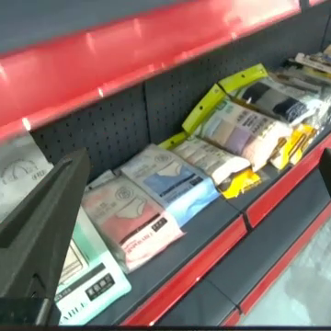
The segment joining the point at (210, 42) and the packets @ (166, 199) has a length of thirty-seven centimetres.
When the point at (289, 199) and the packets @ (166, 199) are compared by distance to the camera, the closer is the packets @ (166, 199).
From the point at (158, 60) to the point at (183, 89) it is fifty-seven centimetres.
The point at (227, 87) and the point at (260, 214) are thirty-five centimetres apart.
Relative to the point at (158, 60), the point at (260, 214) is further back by forty-one centimetres.
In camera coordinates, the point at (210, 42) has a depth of twenty-six centimetres.
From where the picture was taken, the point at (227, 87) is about eighty centimetres away.
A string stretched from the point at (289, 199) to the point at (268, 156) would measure fifty-one centimetres.
